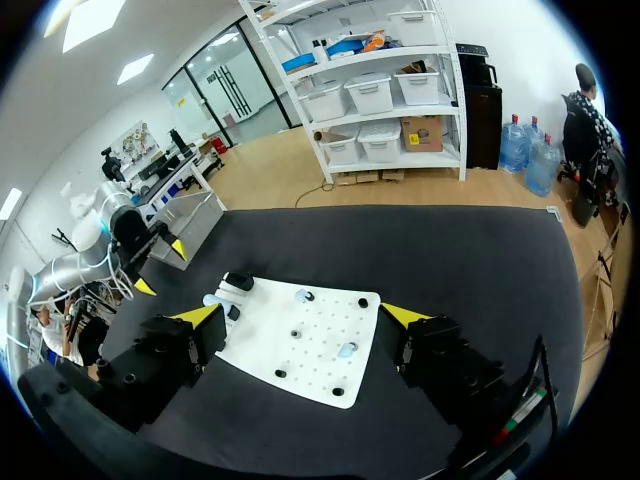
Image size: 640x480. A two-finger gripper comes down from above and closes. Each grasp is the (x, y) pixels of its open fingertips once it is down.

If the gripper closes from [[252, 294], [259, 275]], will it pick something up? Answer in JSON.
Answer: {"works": true}

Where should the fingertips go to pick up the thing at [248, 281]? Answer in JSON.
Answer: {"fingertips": [[237, 297], [246, 272]]}

